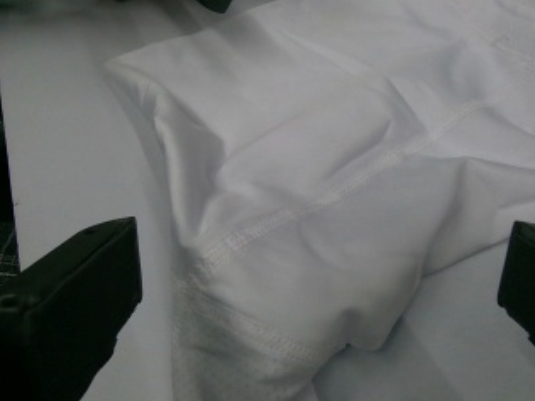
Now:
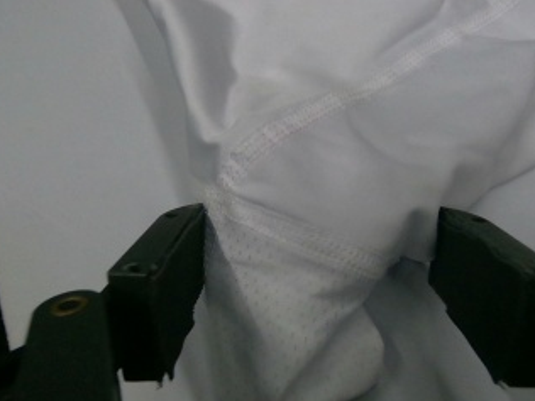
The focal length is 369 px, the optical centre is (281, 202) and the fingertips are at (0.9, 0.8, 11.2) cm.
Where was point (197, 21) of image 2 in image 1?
[189, 144]
